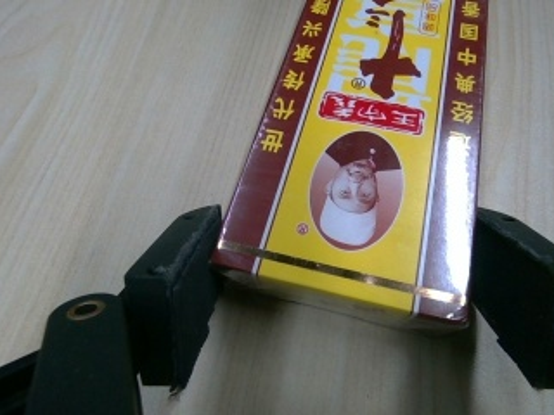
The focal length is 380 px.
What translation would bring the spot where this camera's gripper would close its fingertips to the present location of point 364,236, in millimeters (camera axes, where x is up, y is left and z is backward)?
(2, 2, 36)

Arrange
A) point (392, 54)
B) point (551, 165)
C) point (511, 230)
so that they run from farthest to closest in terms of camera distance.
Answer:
point (551, 165) > point (392, 54) > point (511, 230)

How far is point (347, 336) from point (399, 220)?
0.138ft

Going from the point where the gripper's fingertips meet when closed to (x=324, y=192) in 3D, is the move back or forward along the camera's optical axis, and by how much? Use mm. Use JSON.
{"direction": "back", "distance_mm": 31}

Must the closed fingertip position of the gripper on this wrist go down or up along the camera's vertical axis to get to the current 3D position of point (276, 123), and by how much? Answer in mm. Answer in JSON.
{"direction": "up", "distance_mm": 28}

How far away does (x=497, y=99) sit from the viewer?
0.13 metres

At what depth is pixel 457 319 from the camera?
0.226 feet

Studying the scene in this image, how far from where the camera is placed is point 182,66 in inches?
5.86

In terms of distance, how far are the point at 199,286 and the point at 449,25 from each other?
3.68 inches

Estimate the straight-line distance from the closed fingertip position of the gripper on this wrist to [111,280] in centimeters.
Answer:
6.9

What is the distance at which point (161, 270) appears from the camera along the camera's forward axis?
67 millimetres

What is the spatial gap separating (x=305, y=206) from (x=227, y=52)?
9.6 centimetres

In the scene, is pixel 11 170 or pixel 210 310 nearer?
pixel 210 310

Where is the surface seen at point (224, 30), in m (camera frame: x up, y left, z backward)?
(0.073, 0.021, -0.156)

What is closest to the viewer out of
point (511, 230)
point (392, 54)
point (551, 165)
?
point (511, 230)

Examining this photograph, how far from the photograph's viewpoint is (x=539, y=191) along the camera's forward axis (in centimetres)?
11.6

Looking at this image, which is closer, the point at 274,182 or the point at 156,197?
the point at 274,182

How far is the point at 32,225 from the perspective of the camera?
0.407 feet

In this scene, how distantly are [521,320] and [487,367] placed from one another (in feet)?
0.12

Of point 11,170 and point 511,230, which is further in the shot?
point 11,170

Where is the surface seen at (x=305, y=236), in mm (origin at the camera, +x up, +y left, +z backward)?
(-6, -6, -78)

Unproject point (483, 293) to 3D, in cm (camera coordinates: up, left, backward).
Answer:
(-1.9, -4.6, -8.0)

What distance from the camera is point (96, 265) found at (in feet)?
0.38

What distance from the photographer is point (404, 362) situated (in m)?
0.10

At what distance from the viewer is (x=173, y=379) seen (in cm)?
7.0

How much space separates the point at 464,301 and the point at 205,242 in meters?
0.05

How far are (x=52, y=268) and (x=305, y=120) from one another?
3.45 inches
